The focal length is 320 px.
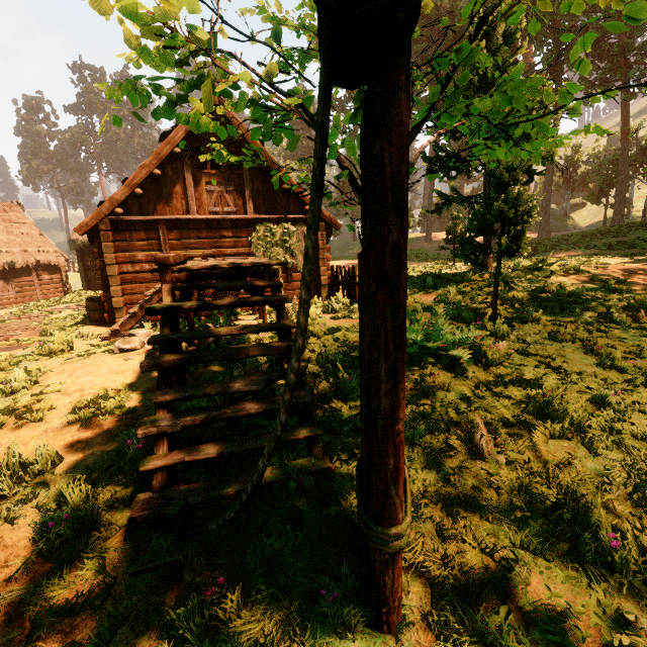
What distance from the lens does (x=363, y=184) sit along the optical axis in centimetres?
159

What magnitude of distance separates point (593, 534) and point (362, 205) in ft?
9.07

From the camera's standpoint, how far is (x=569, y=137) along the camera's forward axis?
9.29 ft

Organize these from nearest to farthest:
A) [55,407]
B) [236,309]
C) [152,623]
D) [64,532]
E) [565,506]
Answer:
[152,623], [565,506], [64,532], [55,407], [236,309]

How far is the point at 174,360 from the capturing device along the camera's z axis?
3.46 meters

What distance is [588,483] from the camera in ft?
8.96

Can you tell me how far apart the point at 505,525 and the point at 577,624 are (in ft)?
2.03

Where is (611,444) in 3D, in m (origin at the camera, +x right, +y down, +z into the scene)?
(2.83, 1.19, 3.18)

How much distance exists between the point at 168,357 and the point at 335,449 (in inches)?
79.9

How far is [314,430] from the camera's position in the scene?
329cm

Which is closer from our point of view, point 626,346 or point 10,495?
point 10,495

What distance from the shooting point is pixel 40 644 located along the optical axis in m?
2.01

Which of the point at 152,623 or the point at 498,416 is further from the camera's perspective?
the point at 498,416

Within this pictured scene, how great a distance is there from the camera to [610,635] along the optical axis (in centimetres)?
175

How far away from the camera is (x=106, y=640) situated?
6.72 feet

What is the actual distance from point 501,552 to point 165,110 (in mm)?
3681

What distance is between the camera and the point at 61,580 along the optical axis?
2.46 m

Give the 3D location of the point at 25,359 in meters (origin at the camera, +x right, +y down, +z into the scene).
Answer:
(-6.75, 0.81, 7.34)

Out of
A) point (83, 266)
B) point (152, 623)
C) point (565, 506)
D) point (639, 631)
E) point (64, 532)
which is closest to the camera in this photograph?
point (639, 631)

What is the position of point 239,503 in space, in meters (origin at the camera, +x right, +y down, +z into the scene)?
(-0.55, 1.18, 2.12)

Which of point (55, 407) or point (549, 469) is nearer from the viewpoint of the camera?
point (549, 469)

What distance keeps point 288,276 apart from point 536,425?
11133mm

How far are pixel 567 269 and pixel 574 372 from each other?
7603 mm
